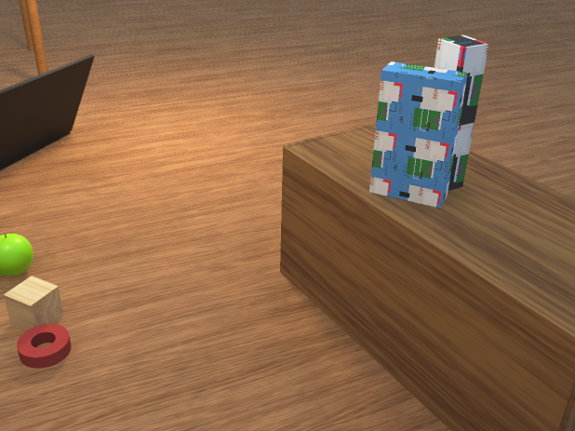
Q1. Out of the box at (416, 132) and the laptop at (0, 130), which is closer in? Answer in JSON.
A1. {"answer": "box"}

Q2. For this image, is the block at (33, 303) less than 200 centimeters away from the camera? Answer in JSON.
A2. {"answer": true}

Q3. Work out how far the spot at (384, 183) is from the camera's viewpoint. Report lengths in cm. Answer in JSON.
A3. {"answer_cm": 78.6}

Q4. For this image, determine the depth of the spot at (48, 132). Report lengths in cm. Answer in JSON.
A4. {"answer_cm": 140.3}

Q5. What's the depth of the spot at (356, 411) in this frame? Report lengths in cm. Answer in JSON.
A5. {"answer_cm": 77.8}

Q6. Find the depth of the spot at (7, 258). Report lengths in cm. Answer in JSON.
A6. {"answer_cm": 96.1}

Q7. In the actual world, the box at (416, 132) is how far from the laptop at (0, 130)? Report lengths in cm. Answer in JSON.
A7. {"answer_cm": 86.5}

Q8. Please tell me the depth of the spot at (287, 252) as seen from the camera. Report lengths in cm. Answer in JSON.
A8. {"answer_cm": 98.9}

